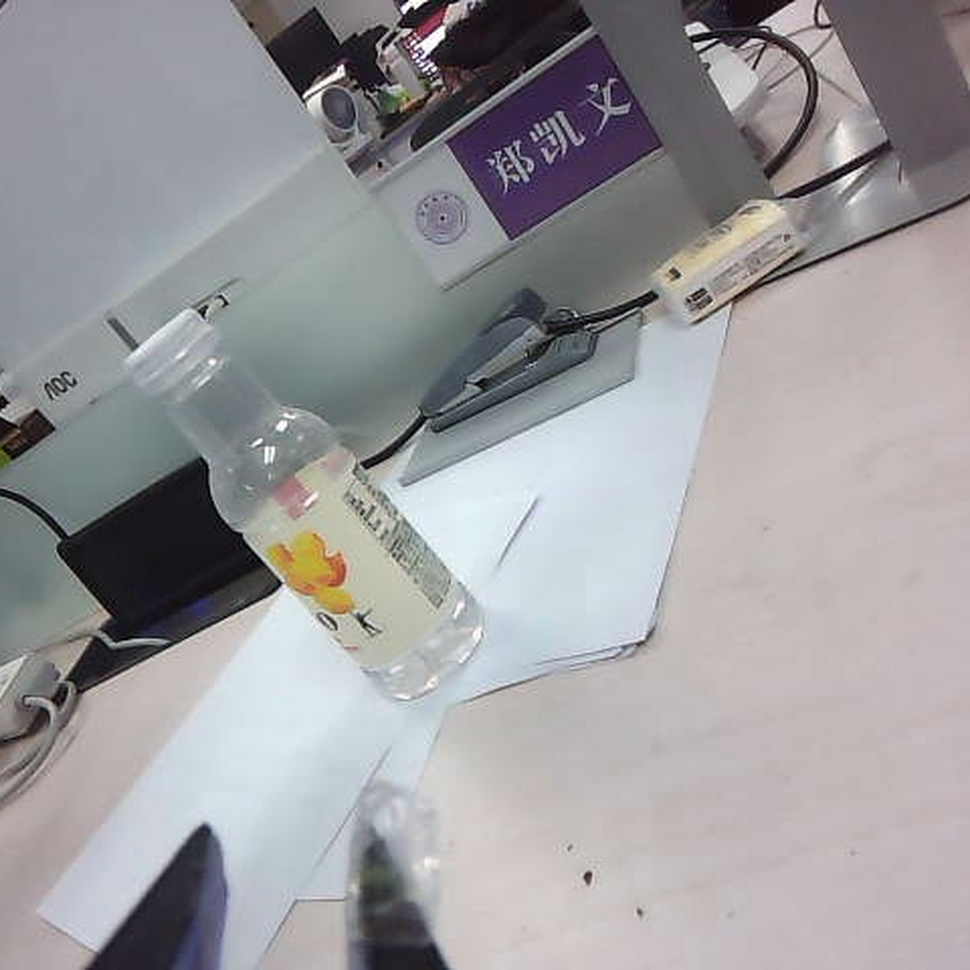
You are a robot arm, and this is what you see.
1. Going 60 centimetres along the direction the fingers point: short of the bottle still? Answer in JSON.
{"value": false}
